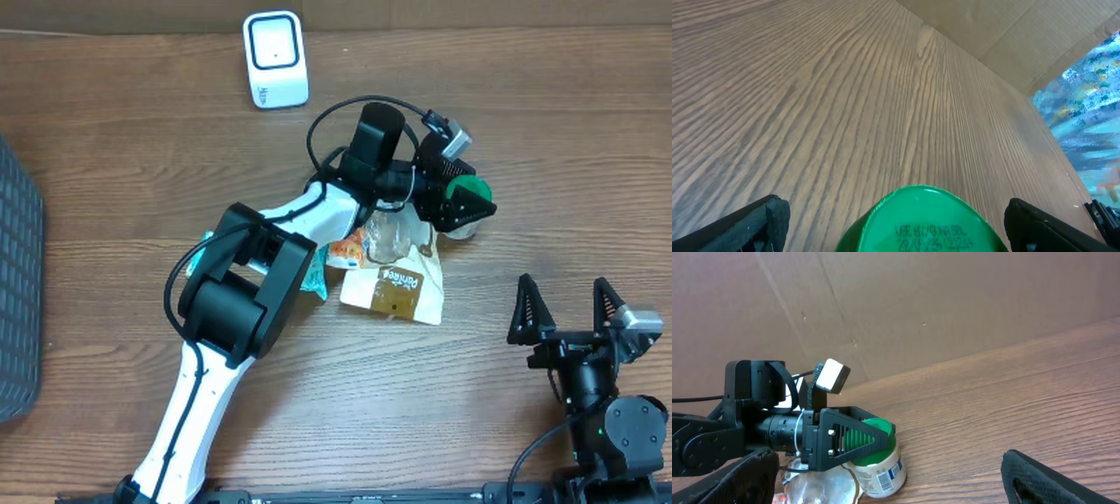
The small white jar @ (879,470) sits 0.197 m from the gripper's fingertips.
